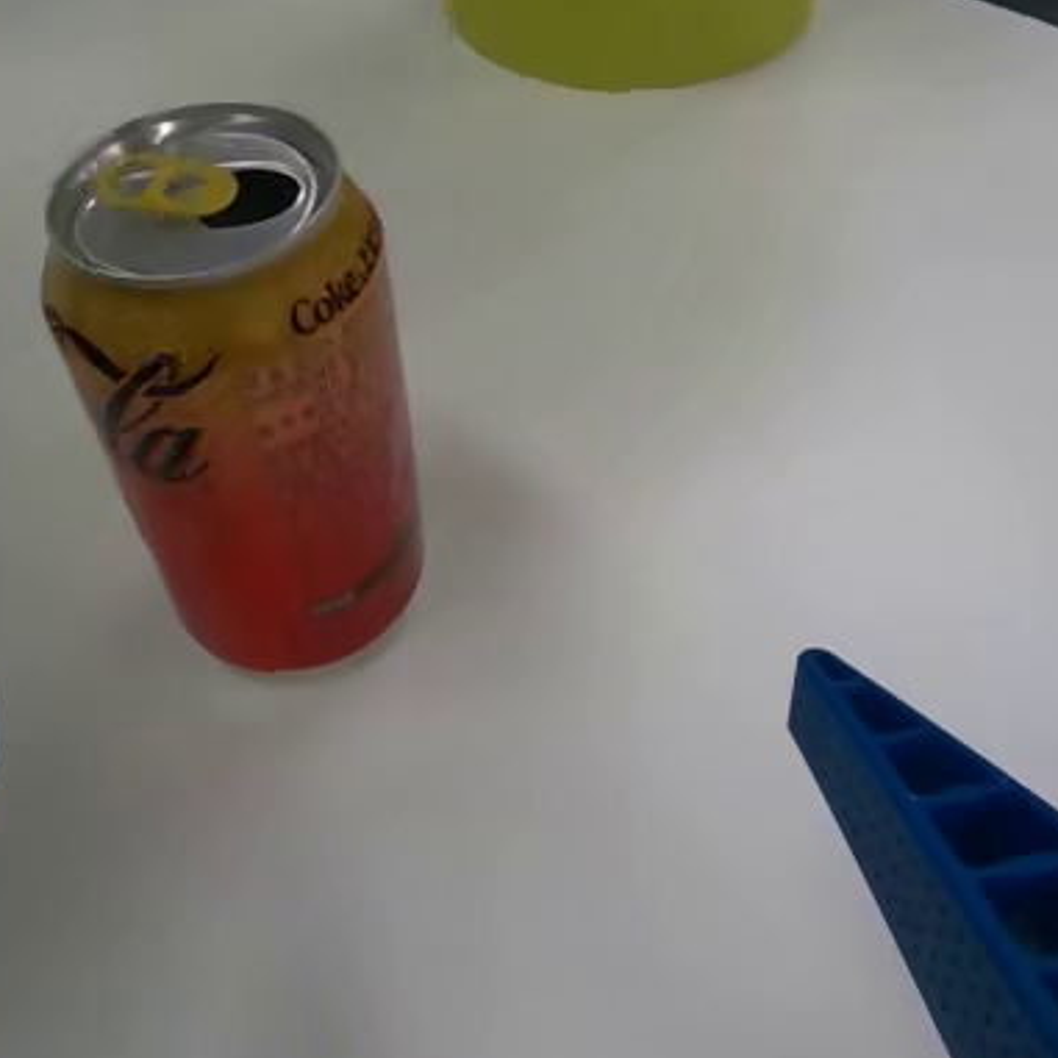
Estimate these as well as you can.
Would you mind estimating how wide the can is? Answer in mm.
64 millimetres

